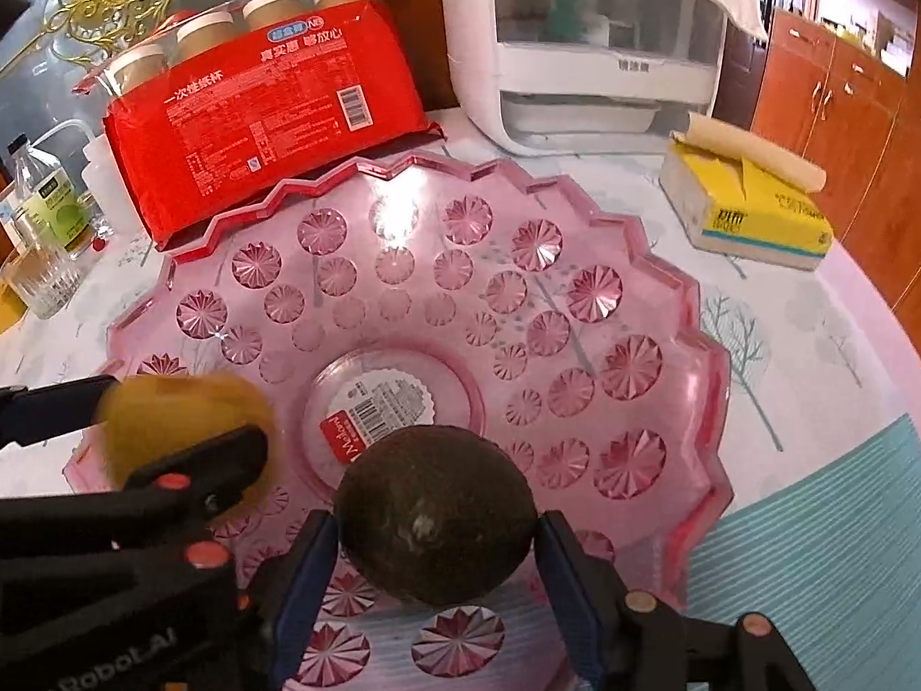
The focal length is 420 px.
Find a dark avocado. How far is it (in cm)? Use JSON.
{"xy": [435, 513], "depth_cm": 10.1}
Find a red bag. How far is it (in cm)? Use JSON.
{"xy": [297, 95], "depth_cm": 27.4}
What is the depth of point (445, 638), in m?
0.114
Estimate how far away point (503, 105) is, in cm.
28.3
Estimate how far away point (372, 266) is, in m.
0.233
